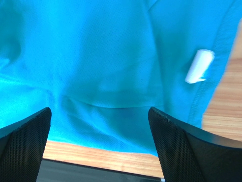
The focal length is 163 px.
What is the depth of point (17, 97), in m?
0.188
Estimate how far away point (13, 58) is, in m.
0.166
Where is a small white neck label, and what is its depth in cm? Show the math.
Position in the image: (199, 66)
Endpoints: (194, 83), (206, 49)
Size in pixels = sqrt((206 - 194)**2 + (83 - 49)**2) = 36 px
Physical size ~ 3.0 cm
Distance from the camera = focal length * physical size / size in pixels = 163 * 3.0 / 36 = 13.6 cm
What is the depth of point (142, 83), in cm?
15.9
